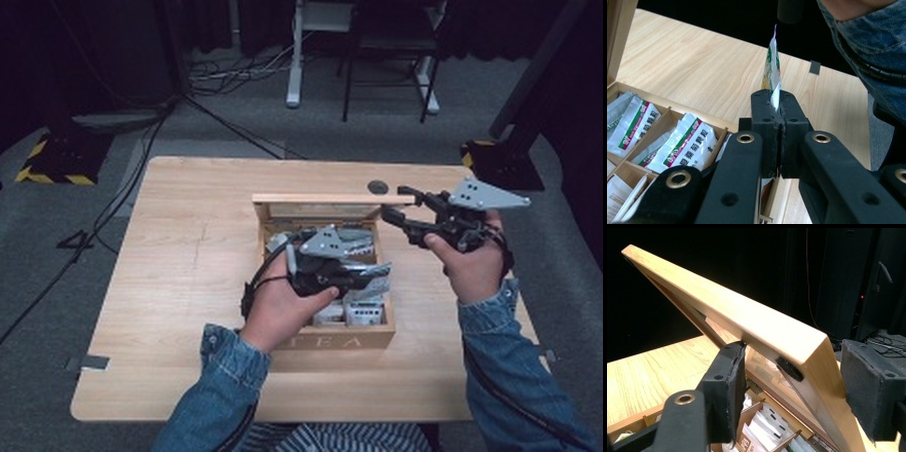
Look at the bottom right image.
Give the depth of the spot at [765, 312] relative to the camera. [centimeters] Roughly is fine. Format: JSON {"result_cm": 8}
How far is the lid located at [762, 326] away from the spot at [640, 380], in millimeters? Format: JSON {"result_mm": 460}
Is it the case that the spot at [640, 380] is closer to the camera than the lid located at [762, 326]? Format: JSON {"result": false}
